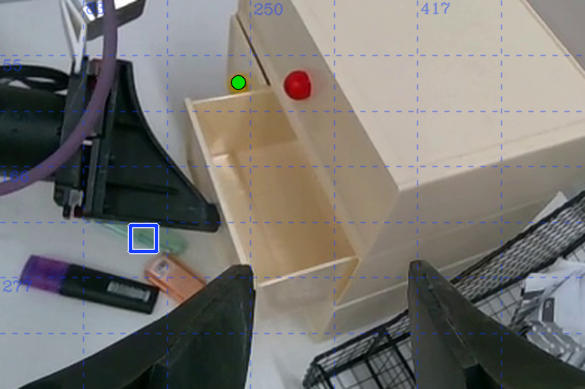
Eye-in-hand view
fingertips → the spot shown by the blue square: 39 cm.
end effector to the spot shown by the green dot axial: 29 cm.
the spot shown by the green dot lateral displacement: 8 cm left.
